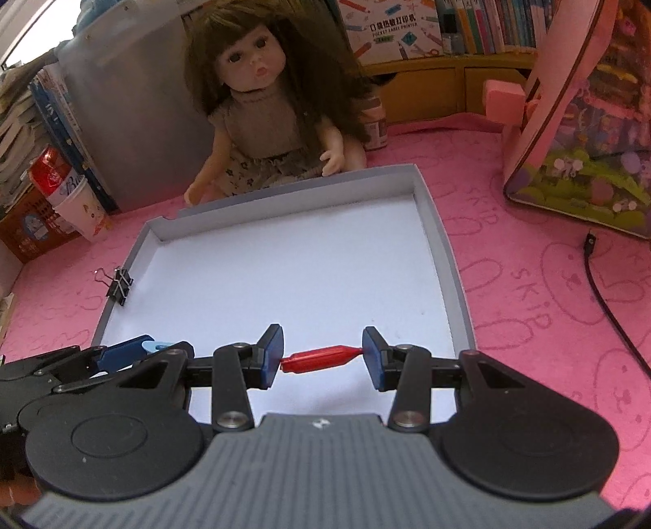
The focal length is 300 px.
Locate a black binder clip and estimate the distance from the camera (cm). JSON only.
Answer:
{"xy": [119, 286], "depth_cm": 25.6}

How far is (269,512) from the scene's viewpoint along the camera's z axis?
3.3cm

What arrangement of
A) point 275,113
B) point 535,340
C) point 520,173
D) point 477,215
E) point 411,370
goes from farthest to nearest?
point 275,113 > point 477,215 > point 520,173 > point 535,340 > point 411,370

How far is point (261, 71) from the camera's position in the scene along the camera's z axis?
240 millimetres

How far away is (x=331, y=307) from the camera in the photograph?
0.22m

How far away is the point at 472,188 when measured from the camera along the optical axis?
267 millimetres

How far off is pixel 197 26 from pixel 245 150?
0.15m

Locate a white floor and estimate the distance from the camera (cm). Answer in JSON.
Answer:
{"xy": [352, 271], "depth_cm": 23.7}

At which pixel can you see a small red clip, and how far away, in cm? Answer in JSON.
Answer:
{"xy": [322, 359], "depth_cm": 13.0}

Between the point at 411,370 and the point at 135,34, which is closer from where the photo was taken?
the point at 411,370

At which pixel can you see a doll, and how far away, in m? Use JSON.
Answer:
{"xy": [269, 122], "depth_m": 0.288}

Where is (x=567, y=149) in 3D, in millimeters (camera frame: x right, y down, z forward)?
(202, -90, 176)

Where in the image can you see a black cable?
(612, 319)

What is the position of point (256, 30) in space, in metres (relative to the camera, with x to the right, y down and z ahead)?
(-0.058, -0.205, 0.212)

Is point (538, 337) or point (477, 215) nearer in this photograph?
point (538, 337)

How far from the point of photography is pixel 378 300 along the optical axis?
0.709 ft

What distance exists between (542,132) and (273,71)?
243 mm

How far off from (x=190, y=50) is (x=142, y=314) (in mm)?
259

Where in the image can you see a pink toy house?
(586, 122)

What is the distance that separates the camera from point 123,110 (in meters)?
0.33

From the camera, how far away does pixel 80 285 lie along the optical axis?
1.105 ft

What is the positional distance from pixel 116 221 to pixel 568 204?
23.60 inches

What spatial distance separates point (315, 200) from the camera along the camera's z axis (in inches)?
11.22
